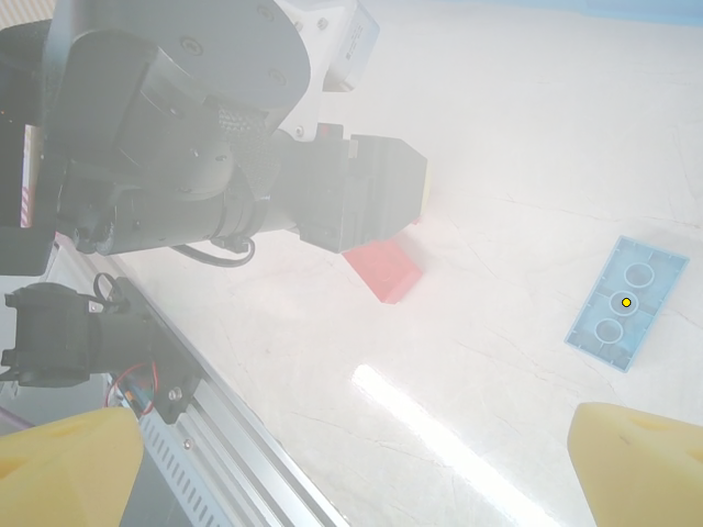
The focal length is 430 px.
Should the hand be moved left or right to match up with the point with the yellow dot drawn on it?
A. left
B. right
B
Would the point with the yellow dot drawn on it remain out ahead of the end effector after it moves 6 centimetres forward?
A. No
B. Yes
B
